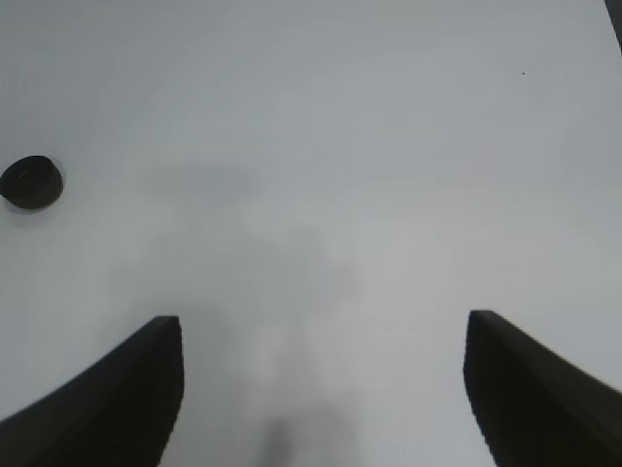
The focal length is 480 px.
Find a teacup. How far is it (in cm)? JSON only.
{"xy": [31, 182], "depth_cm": 39.0}
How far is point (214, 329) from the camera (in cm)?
10.6
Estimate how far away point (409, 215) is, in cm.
39.5
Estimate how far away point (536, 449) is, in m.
0.063
